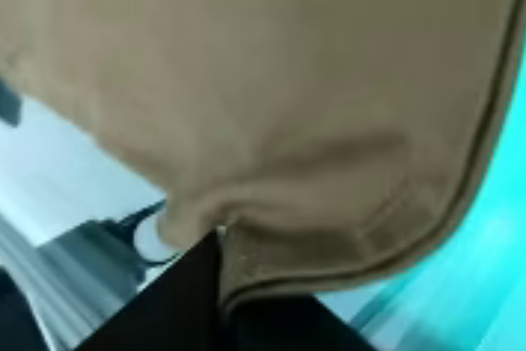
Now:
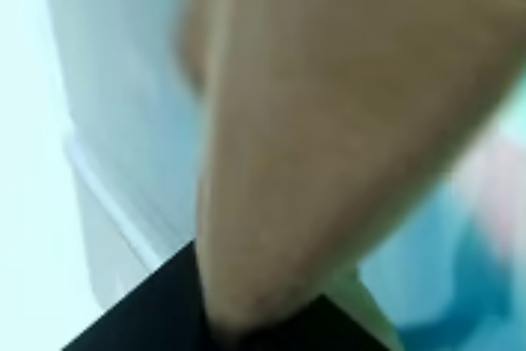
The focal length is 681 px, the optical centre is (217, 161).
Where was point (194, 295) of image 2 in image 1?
on the gripper
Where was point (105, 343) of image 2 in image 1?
on the gripper
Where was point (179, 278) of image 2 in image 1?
on the gripper
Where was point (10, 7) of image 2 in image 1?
out of view
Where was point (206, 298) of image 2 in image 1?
on the gripper
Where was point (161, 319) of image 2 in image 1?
on the gripper
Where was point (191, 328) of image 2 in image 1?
on the gripper
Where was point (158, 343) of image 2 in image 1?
on the gripper
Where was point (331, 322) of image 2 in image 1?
on the gripper
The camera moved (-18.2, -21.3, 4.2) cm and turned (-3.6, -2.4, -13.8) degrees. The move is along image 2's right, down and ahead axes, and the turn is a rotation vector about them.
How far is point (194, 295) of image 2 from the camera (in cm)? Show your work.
Same point in image 1: it moves with the camera, so can't triangulate
Depth by eye: about 12.7 cm
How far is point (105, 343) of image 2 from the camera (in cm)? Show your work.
Same point in image 1: it moves with the camera, so can't triangulate
Depth by eye: about 10.7 cm
